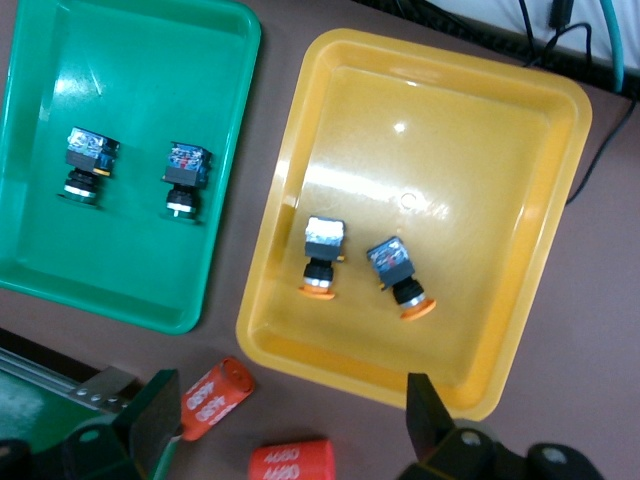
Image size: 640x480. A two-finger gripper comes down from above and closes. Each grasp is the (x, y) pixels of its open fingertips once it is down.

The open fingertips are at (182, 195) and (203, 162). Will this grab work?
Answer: No

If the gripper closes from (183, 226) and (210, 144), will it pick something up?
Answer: Yes

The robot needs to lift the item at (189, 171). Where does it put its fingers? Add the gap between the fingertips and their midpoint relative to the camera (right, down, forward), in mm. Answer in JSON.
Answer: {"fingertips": [[161, 175], [213, 191]], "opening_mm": 59, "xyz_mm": [-140, -60, 400]}

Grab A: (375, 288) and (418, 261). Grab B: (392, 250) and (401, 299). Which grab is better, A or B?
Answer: A

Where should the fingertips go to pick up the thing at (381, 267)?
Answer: [[372, 290], [423, 263]]

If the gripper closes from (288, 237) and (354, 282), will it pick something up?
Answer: Yes

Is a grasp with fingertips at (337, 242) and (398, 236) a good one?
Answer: No

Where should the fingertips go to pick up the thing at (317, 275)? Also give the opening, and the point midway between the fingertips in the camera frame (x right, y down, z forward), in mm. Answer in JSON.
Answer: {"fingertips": [[297, 251], [354, 260]], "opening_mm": 58, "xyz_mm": [3, 15, 391]}

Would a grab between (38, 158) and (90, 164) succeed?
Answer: No

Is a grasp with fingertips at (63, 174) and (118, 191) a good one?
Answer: Yes

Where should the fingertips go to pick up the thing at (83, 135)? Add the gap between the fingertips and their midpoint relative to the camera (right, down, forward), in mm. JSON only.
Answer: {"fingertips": [[61, 162], [130, 176]], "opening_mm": 81, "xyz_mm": [-241, -77, 409]}

